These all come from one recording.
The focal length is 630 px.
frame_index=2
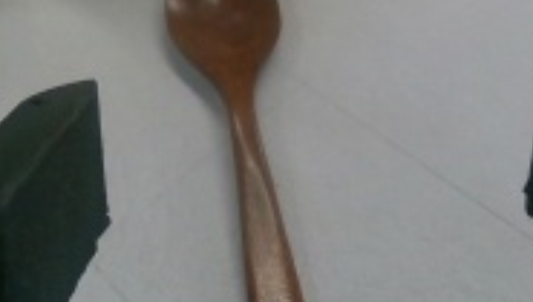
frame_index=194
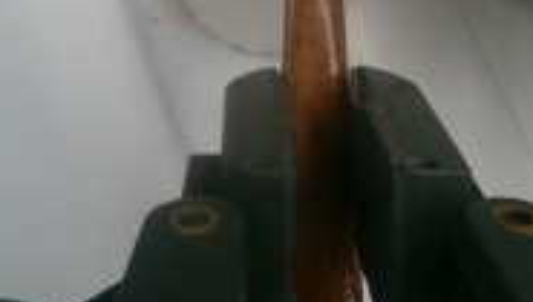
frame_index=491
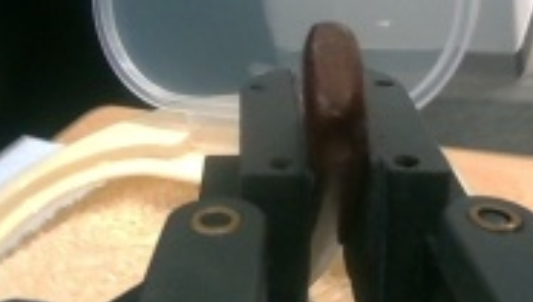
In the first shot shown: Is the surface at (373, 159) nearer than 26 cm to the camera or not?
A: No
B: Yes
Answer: B
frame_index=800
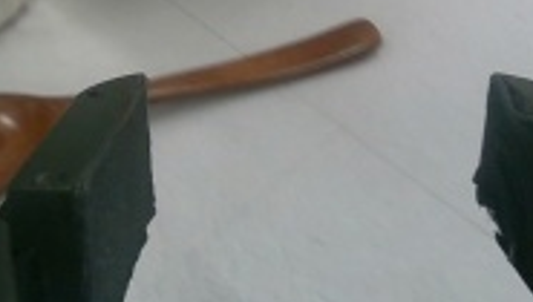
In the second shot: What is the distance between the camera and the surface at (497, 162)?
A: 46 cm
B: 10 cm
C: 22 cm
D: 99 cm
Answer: C
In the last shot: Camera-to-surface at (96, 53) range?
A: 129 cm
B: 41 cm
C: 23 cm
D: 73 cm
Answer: C
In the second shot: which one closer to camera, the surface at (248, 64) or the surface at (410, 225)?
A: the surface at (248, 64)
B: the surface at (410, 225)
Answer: B
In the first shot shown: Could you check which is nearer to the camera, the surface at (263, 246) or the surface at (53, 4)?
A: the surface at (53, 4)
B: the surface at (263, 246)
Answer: B
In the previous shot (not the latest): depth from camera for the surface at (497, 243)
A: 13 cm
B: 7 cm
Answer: B
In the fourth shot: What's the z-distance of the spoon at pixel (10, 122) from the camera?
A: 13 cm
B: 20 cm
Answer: B
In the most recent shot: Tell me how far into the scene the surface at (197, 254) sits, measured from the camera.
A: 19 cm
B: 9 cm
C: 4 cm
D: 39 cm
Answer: A
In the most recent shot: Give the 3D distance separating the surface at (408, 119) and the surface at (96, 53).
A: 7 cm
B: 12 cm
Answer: B
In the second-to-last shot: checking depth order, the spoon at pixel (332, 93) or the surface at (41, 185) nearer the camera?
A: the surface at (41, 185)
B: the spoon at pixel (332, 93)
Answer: B
